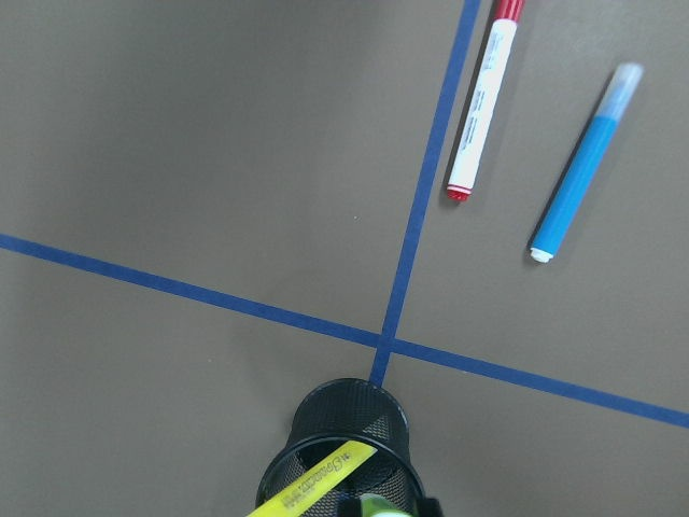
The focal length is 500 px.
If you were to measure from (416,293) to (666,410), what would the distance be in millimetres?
188

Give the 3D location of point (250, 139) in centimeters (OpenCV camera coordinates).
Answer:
(-6.4, -8.0, 33.9)

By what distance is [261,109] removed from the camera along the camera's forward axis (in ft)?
1.11

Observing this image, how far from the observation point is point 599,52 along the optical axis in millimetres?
322

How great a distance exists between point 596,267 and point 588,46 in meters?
0.14

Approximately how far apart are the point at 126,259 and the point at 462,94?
25.8cm

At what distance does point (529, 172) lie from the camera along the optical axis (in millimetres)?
331

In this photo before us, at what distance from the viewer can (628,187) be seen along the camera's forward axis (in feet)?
1.07

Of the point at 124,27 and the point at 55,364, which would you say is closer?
the point at 124,27

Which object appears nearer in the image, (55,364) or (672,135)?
(672,135)

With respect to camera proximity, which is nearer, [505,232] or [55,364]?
[505,232]

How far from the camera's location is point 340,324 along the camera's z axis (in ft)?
1.13

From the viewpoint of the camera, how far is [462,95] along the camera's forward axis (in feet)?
1.08

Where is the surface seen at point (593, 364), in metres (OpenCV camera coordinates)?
(0.169, 0.073, 0.337)

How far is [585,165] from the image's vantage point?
1.048ft

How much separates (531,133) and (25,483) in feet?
1.45

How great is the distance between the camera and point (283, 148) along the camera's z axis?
1.110ft

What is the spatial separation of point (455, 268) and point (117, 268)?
9.32 inches

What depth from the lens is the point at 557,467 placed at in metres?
0.34

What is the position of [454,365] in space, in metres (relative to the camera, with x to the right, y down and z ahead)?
(0.076, 0.075, 0.343)

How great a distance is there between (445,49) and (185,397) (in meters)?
0.30
